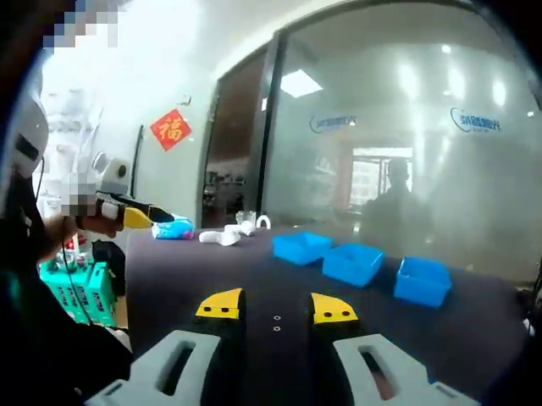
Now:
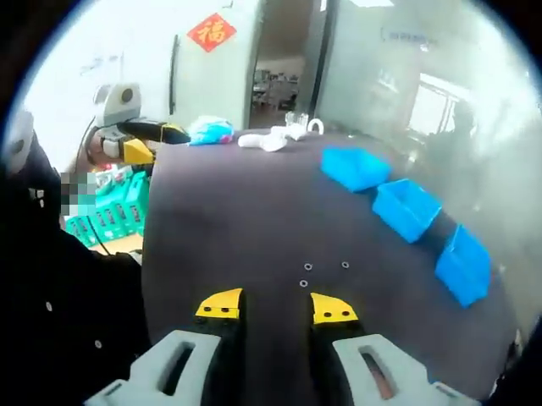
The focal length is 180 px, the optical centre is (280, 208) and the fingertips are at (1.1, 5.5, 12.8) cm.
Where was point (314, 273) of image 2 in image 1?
[283, 321]
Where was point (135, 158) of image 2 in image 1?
[135, 223]
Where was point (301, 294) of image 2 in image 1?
[277, 335]
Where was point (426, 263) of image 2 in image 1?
[382, 294]
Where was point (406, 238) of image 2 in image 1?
[358, 284]
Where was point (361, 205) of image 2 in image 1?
[312, 273]
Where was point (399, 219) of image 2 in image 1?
[348, 272]
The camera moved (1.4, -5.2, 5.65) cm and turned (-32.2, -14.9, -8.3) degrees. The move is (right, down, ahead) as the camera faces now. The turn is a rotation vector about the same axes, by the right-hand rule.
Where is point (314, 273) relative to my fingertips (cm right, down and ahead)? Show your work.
Match in image 1: (283, 321)
Lens distortion: too large to triangulate
Depth by eye ~ 20.1 cm
Right of the camera ~ 4.0 cm
Down from the camera ~ 7.8 cm
Offset = (right, down, depth) - fingertips = (4.0, 7.8, 20.1) - (1.1, 5.5, 12.8) = (2.9, 2.3, 7.3) cm
Would the fingertips close on that exact spot? no
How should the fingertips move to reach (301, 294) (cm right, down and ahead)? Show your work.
Match in image 1: (277, 335)
Lens distortion: too large to triangulate
Depth by eye ~ 17.8 cm
Right of the camera ~ 2.2 cm
Down from the camera ~ 9.4 cm
Offset = (right, down, depth) - fingertips = (2.2, 9.4, 17.8) - (1.1, 5.5, 12.8) = (1.1, 3.9, 5.0) cm
Would the fingertips close on that exact spot? no
